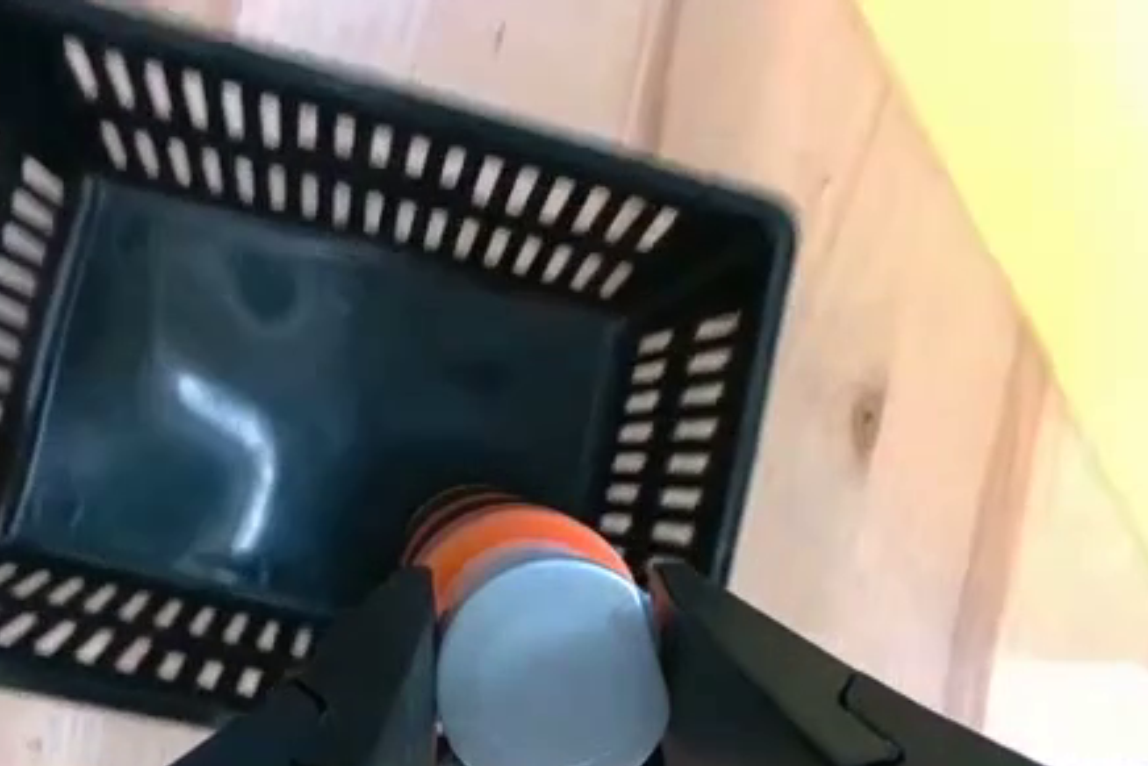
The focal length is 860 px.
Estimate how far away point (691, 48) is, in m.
0.211
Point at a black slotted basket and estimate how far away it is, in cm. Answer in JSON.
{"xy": [240, 301], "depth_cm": 19.2}
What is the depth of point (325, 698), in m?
0.072
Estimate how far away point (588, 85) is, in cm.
20.7
